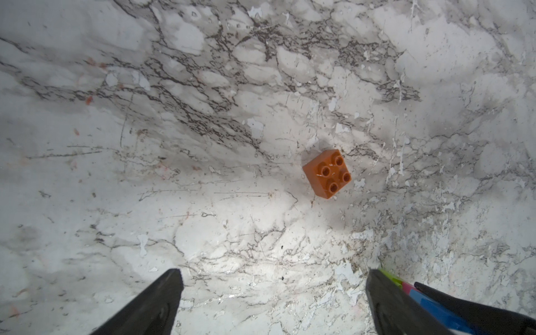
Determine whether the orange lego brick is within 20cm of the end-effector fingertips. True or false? true
